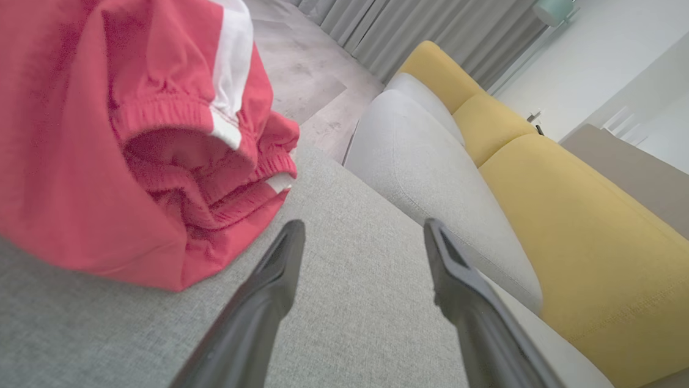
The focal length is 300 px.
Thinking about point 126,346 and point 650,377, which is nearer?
point 126,346

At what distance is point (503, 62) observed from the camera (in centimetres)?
321.2

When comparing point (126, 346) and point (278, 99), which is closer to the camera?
point (126, 346)

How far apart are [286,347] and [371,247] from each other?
0.14 m

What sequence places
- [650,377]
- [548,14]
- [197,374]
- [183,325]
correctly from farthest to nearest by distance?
[548,14]
[650,377]
[183,325]
[197,374]

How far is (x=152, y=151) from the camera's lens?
153 millimetres

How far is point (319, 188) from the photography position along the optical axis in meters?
0.33

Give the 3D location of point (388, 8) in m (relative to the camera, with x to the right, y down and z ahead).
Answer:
(0.469, -1.970, 3.181)

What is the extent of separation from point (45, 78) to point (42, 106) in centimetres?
1.2

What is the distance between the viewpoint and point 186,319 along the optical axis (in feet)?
0.52

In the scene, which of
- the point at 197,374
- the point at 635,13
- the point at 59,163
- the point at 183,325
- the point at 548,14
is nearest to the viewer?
the point at 197,374

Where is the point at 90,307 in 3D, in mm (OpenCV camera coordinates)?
(-119, 53, 140)

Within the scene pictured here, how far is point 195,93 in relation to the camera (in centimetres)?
13.9

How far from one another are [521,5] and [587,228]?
315.1 centimetres

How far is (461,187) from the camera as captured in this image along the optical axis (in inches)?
31.84

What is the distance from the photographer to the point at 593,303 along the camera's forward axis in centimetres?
67.7

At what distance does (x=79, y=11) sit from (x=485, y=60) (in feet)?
12.45

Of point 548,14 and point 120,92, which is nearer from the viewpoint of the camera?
point 120,92

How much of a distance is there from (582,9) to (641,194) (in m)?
2.51

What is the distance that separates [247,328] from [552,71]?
116.75 inches

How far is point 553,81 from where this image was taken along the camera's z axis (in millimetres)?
2196

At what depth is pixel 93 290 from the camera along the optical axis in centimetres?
14.6

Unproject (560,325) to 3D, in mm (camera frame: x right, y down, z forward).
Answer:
(555, 337, 711)
